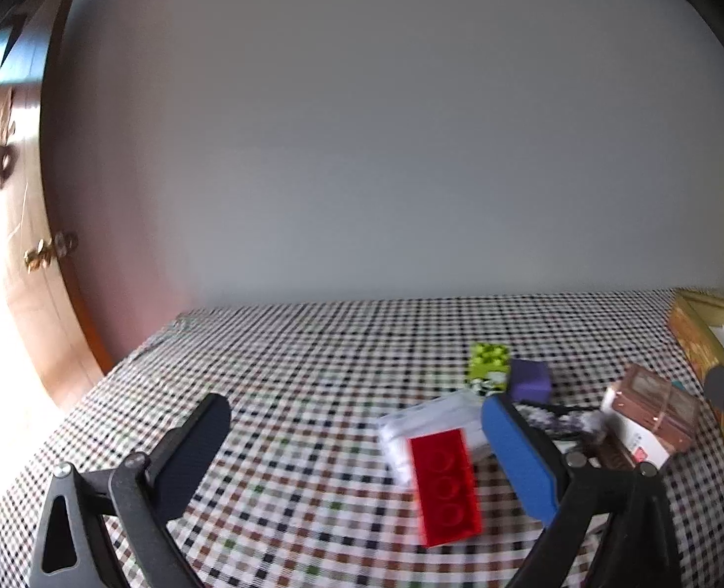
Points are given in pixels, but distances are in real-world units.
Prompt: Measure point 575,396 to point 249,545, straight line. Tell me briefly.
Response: 11 inches

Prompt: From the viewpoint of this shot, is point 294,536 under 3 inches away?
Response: Nope

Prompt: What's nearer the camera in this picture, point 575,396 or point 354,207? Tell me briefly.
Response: The closer one is point 575,396.

